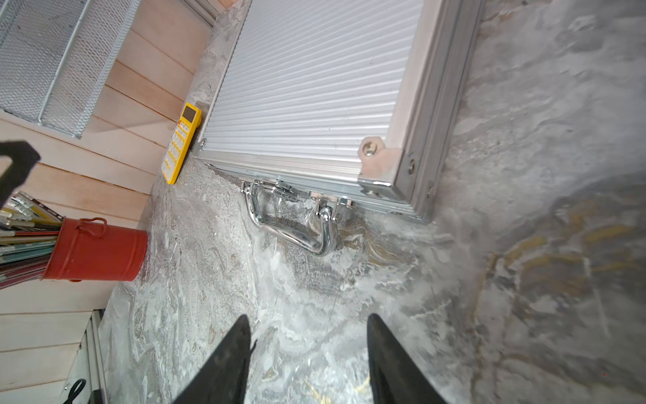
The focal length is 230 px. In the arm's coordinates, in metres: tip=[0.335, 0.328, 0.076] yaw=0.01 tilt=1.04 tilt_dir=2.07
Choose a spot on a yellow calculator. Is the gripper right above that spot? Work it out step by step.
Yellow calculator: pixel (191, 115)
Going straight down, the gripper lands at: (374, 320)
Error right in the image ≈ -0.305 m
Error up in the image ≈ 0.300 m
Image right, in the arm's axes = (cos(yaw), sin(yaw)) = (cos(0.01), sin(0.01)) = (1.000, 0.010)
Image up, in the arm's axes = (-sin(yaw), cos(yaw)) = (-0.010, 1.000)
Move = error right · image right + error up · image up = -0.305 · (1.000, 0.010) + 0.300 · (-0.010, 1.000) = (-0.308, 0.297) m
New position = tip + move = (0.335, 0.328) + (-0.308, 0.297) = (0.027, 0.625) m
Distance to move = √((-0.308)² + 0.297²) = 0.428 m
Lined up (within 0.02 m)? 0.428 ≥ 0.02, so no
